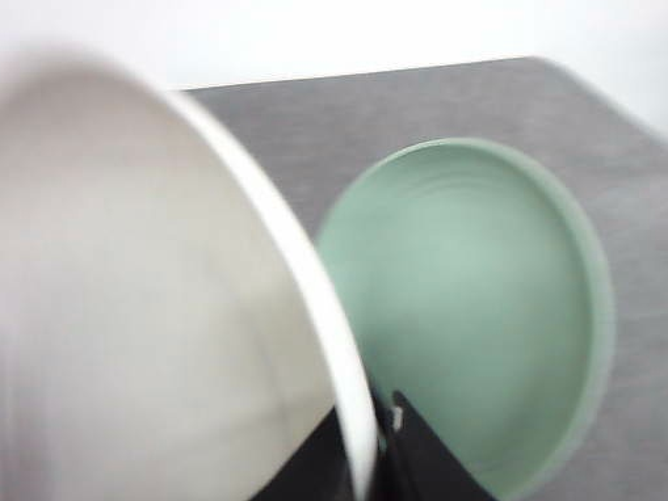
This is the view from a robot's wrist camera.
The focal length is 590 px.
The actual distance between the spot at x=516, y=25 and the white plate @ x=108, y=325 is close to 77 centimeters.
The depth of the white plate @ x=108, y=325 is 18 centimeters.
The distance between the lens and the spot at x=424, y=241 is 36 centimeters.
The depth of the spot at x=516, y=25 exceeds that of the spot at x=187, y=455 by 64 centimeters.
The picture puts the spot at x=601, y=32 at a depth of 90 centimeters.
